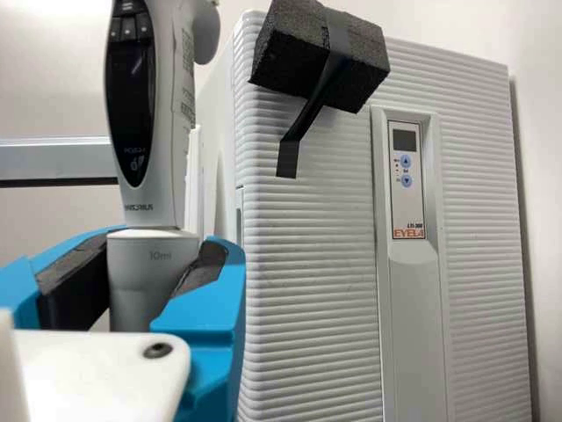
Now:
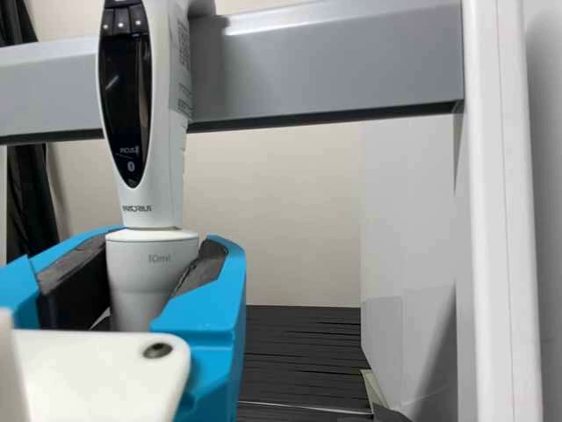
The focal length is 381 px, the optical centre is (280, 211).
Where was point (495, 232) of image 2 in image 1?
[186, 219]
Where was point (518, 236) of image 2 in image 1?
[194, 220]
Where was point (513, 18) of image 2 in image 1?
[196, 150]
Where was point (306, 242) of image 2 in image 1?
hidden
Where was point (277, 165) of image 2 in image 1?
hidden
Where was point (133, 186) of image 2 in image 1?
moved
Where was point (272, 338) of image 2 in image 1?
hidden
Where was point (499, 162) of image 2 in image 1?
[189, 195]
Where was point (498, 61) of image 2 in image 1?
[191, 163]
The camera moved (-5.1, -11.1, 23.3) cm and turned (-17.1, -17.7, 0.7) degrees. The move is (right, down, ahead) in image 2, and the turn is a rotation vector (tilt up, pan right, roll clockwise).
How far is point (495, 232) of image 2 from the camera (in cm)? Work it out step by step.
Same point in image 1: (186, 219)
Lens distortion: small
Corrected for the turn = (186, 219) rotated by (17.1, 17.7, -0.7) degrees = (305, 103)
Disparity in x = 305 - 495 = -190 px
Pixels from centre = 305 - 280 = 25 px
Depth = (focal length * move right - pixels from centre * move ahead) / disparity = (381 * (-5.1) - 25 * 23.3) / (-190) = (-1943.1 - 582.5) / (-190) = -2525.6 / (-190) = 13.3 cm
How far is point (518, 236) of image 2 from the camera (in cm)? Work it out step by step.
Same point in image 1: (194, 220)
Lens distortion: small
Corrected for the turn = (194, 220) rotated by (17.1, 17.7, -0.7) degrees = (313, 104)
Disparity in x = 313 - 518 = -205 px
Pixels from centre = 313 - 280 = 33 px
Depth = (focal length * move right - pixels from centre * move ahead) / disparity = (381 * (-5.1) - 33 * 23.3) / (-205) = (-1943.1 - 768.9) / (-205) = -2712 / (-205) = 13.2 cm
